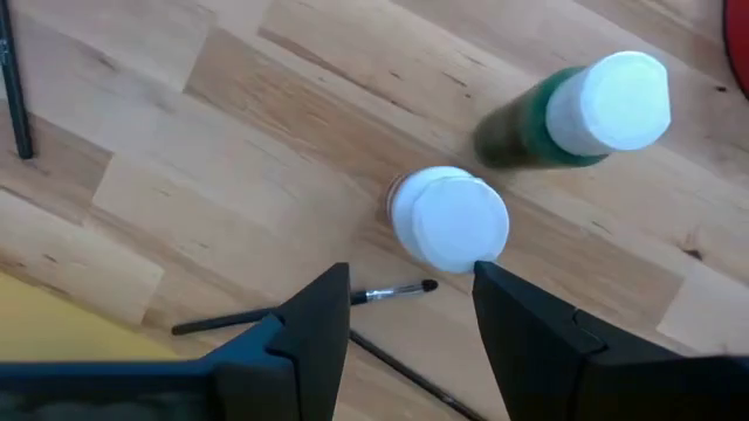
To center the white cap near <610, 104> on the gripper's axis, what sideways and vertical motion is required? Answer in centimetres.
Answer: Right by 5.2 centimetres / up by 4.7 centimetres.
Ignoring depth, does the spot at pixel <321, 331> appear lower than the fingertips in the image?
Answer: Yes.
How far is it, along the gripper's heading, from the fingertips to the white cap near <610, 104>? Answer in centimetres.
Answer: 1.1 centimetres.
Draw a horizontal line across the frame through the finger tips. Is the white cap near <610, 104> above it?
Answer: Yes.
